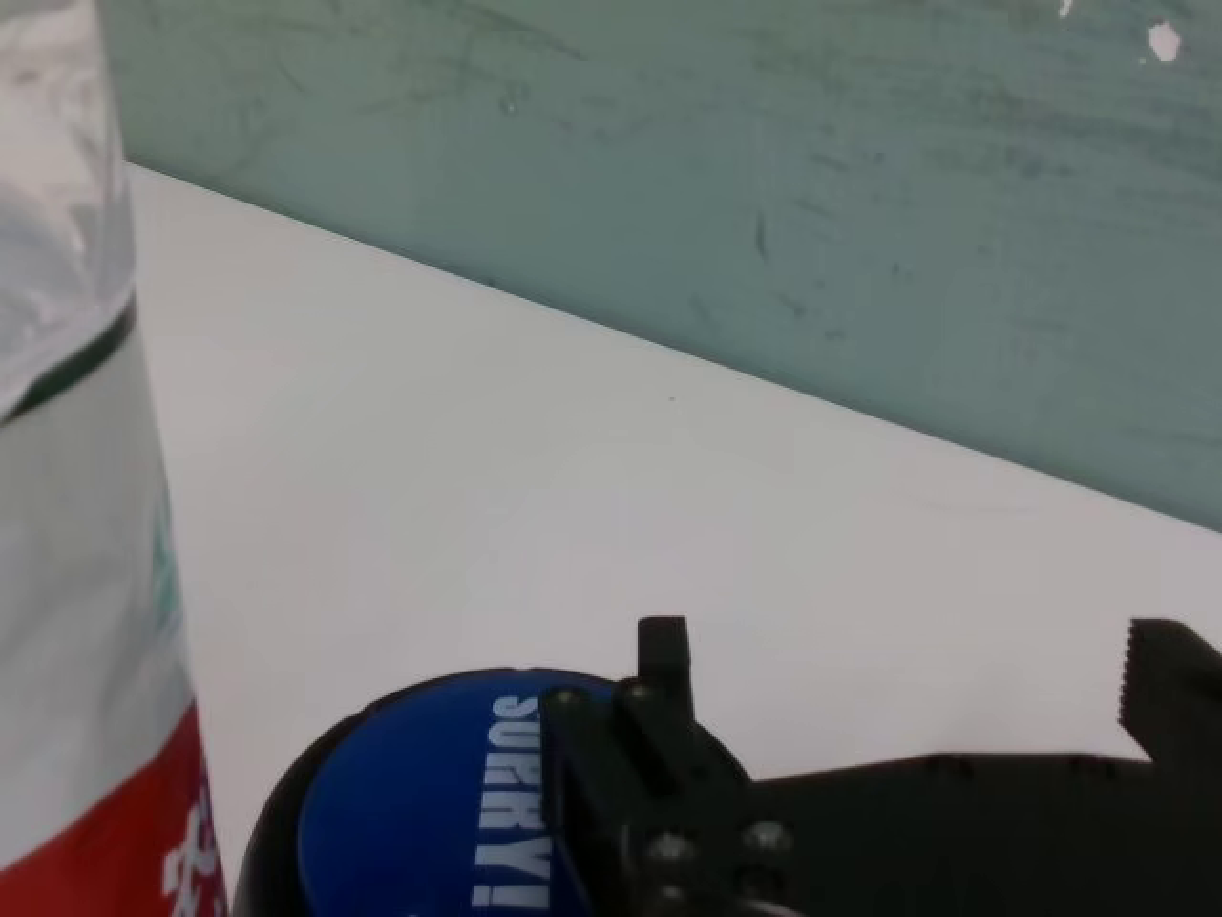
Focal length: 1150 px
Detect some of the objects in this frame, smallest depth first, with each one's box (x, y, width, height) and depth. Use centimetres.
1. clear plastic bottle: [0, 0, 225, 917], 9.6 cm
2. round blue black container: [235, 671, 378, 246], 16.7 cm

